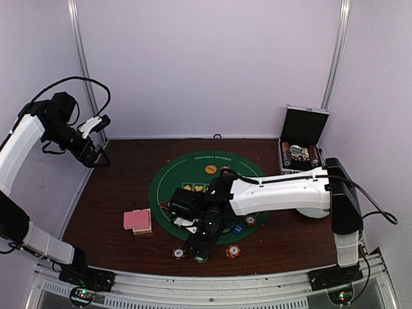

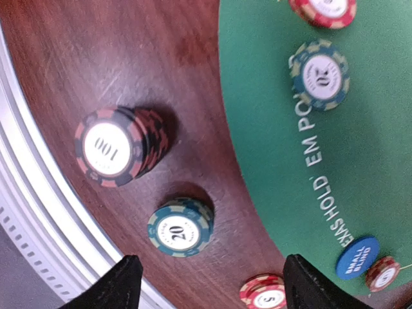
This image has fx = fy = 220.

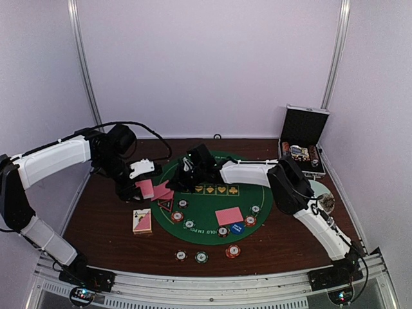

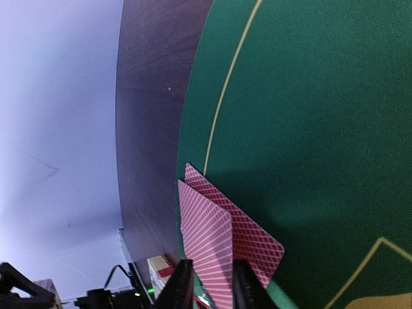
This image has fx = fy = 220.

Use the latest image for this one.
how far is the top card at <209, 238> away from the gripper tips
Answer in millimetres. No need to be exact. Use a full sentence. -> Measured at the fingertips, my distance to the top card at <209, 238> is 22 mm.
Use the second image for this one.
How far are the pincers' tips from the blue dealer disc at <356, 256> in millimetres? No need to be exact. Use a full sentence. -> The Euclidean distance from the gripper fingertips to the blue dealer disc at <356, 256> is 146 mm.
